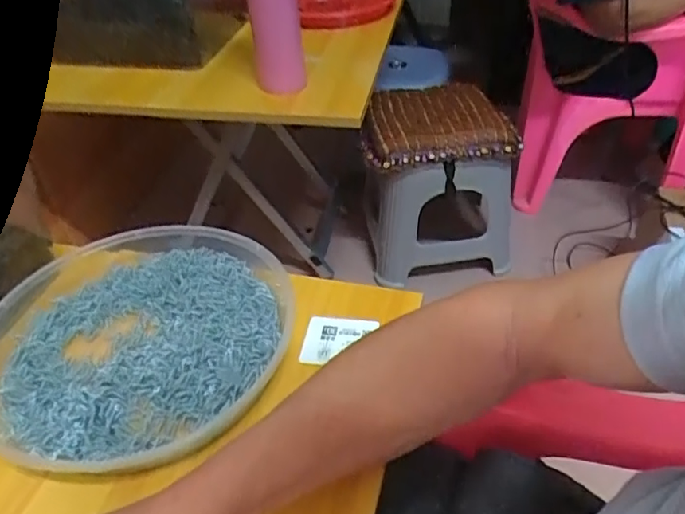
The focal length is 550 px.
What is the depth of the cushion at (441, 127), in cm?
107.0
